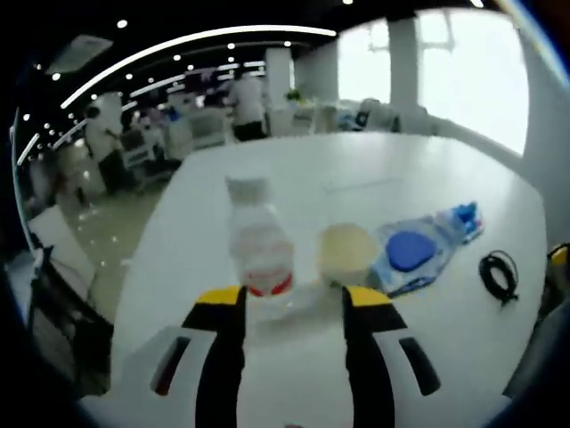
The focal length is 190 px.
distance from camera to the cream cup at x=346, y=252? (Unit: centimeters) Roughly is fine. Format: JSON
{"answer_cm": 19}
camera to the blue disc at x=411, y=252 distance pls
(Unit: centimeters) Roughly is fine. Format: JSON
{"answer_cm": 25}
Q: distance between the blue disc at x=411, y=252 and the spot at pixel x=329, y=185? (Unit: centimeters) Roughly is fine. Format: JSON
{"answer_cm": 27}
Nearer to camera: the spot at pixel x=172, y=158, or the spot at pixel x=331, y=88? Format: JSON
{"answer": "spot at pixel x=172, y=158"}
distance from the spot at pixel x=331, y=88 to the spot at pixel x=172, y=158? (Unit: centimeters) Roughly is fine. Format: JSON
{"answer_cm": 397}
